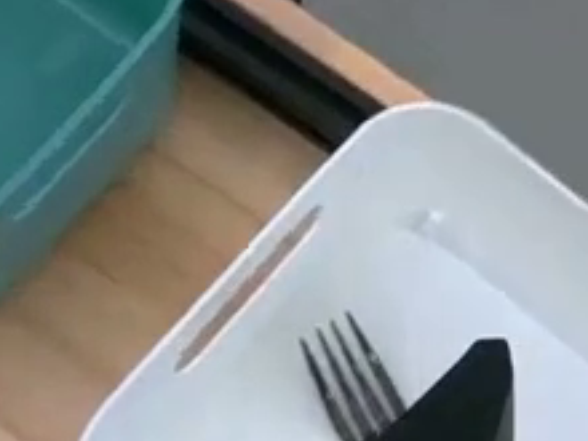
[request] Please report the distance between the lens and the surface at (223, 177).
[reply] Approximately 0.312 metres.
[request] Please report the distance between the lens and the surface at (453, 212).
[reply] Approximately 0.276 metres.
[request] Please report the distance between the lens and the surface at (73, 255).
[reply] Approximately 0.303 metres.
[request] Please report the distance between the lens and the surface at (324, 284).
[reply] Approximately 0.281 metres.
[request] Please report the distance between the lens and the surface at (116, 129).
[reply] Approximately 0.265 metres.
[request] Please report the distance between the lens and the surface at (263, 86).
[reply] Approximately 0.306 metres.
